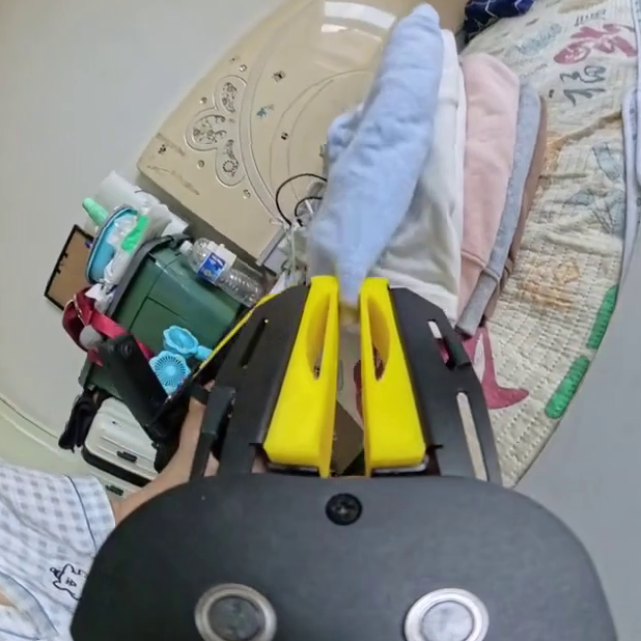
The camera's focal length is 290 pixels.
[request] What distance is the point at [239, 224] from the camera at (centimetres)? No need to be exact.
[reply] 102 centimetres
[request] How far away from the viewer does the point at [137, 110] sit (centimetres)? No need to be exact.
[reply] 84 centimetres
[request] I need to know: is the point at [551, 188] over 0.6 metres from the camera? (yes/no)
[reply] No
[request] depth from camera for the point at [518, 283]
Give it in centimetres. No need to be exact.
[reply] 28 centimetres
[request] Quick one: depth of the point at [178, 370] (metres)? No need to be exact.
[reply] 0.67 metres
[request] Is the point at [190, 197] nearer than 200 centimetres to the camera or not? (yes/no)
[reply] Yes
